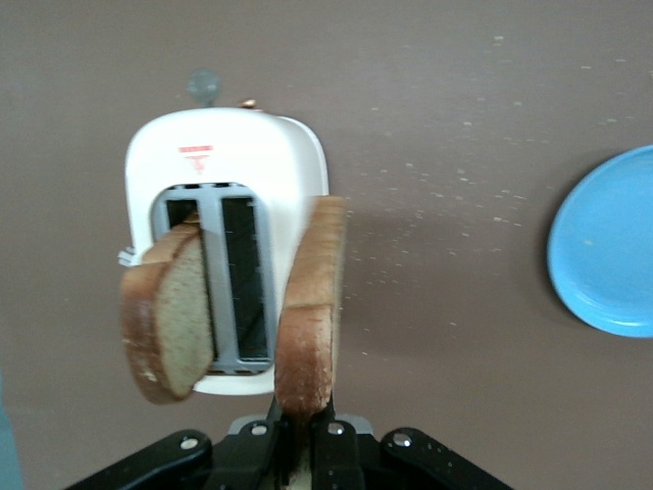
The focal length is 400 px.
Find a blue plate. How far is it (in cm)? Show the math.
Location: (607, 246)
Edges: (599, 165), (599, 329)
Span in the image = 329 − 165 = 164 px
Actual span ≈ 17.2 cm
Depth = focal length × actual span / span in the image = 400 × 17.2 / 164 = 42.0 cm
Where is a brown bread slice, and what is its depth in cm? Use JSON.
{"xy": [311, 307], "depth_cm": 13.5}
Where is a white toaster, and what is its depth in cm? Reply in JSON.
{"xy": [225, 153], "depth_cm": 26.6}
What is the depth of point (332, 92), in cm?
40.3
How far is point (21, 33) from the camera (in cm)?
41.4
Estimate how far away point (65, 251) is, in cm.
47.4
